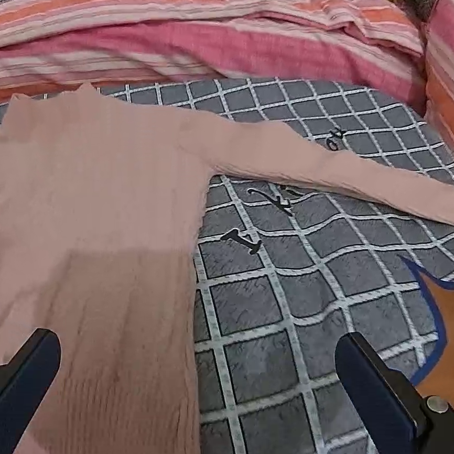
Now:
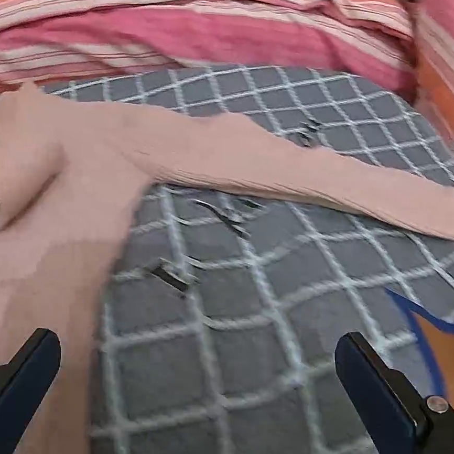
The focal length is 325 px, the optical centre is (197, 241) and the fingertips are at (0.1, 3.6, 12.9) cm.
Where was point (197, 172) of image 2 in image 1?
[249, 167]
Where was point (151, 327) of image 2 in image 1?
[233, 273]
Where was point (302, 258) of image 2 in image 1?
[336, 230]
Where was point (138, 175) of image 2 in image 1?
[201, 168]
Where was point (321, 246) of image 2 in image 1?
[349, 223]
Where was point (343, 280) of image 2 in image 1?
[366, 246]
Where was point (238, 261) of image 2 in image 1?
[289, 231]
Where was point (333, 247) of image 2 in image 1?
[358, 224]
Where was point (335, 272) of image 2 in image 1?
[361, 240]
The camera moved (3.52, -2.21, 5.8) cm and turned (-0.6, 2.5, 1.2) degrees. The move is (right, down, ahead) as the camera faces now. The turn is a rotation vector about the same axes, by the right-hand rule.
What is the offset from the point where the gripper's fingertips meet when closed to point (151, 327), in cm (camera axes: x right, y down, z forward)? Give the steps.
Match in image 1: (233, 273)
Lens distortion: small
With the camera's turn undone = (233, 273) rotated by (0.6, -2.5, -1.2) degrees = (219, 269)
Shift in x = 219 - 151 = 68 px
Pixels from centre = 219 - 197 = 22 px
Depth = (focal length * move right - pixels from centre * move ahead) / shift = (325 * 3.52 - 22 * 5.8) / 68 = (1144 - 127.6) / 68 = 1016.4 / 68 = 14.9 cm
Right of the camera ~ -2.2 cm
Down from the camera ~ 4.1 cm
Offset = (right, down, depth) - fingertips = (-2.2, 4.1, 14.9) - (0.1, 3.6, 12.9) = (-2.3, 0.5, 2.0) cm
Would closing now pinch that exact spot? no
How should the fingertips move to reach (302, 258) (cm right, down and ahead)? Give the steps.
Match in image 1: (336, 230)
Lens distortion: noticeable, but triangulation still works here
With the camera's turn undone = (336, 230) rotated by (0.6, -2.5, -1.2) degrees = (319, 224)
Shift in y = 224 - 258 = -34 px
Pixels from centre = 224 - 241 = -17 px
Depth = (focal length * move down - pixels from centre * move ahead) / shift = (325 * (-2.21) - (-17) * 5.8) / (-34) = (-718.25 - (-98.6)) / (-34) = -619.65 / (-34) = 18.2 cm
Right of the camera ~ 6.1 cm
Down from the camera ~ 1.0 cm
Offset = (right, down, depth) - fingertips = (6.1, 1.0, 18.2) - (0.1, 3.6, 12.9) = (6.0, -2.6, 5.3) cm
Would closing now pinch that exact spot? no
